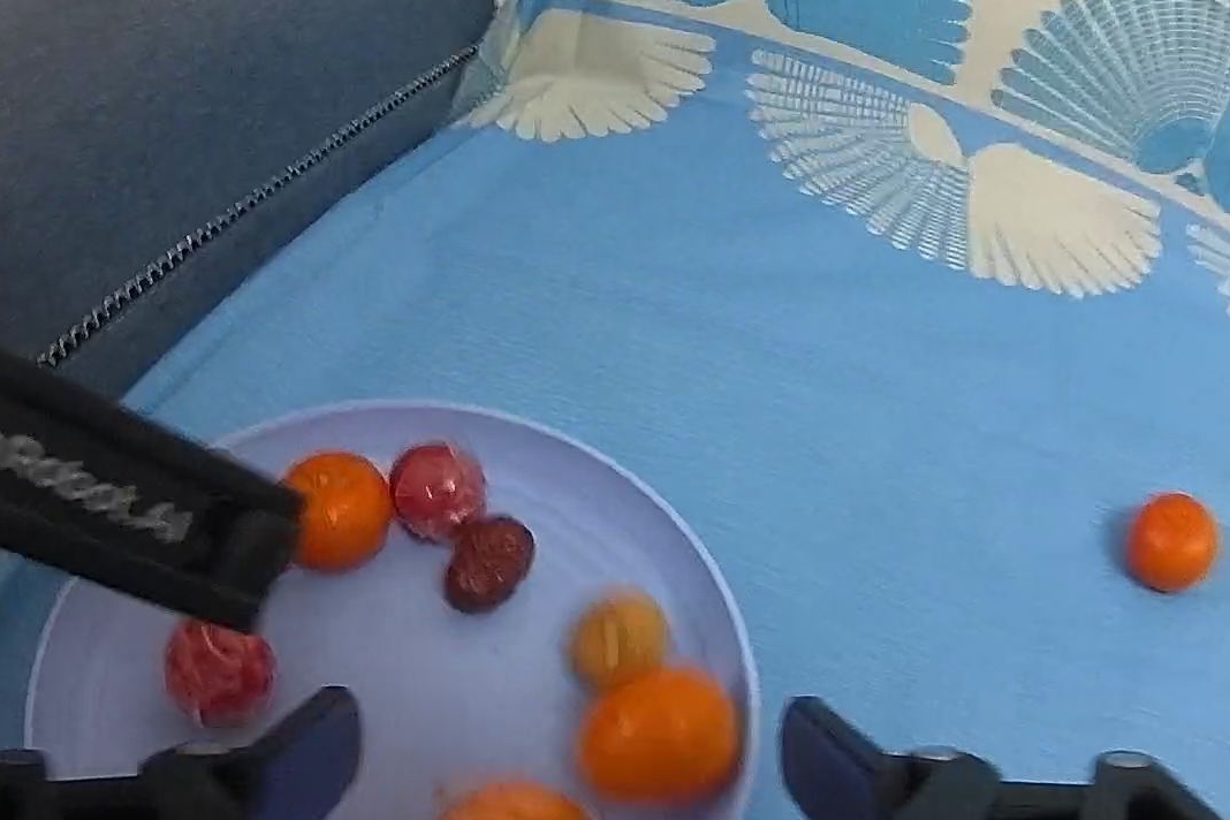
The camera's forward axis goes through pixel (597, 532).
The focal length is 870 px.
Determine the 3D coordinates of the wrinkled red date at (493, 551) in the camera frame, defined as x right, y down, z forward, and express them in centimetres.

-2.4, 1.3, 25.5

